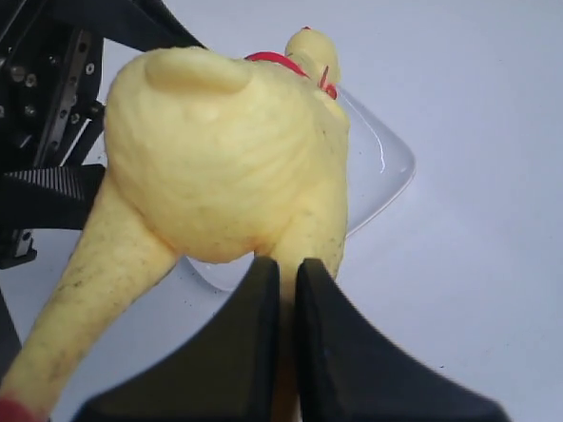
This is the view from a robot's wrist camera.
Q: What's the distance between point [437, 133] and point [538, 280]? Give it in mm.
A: Point [437, 133] and point [538, 280] are 174mm apart.
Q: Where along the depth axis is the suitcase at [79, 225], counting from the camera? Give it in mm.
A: No suitcase in view, so I can't say.
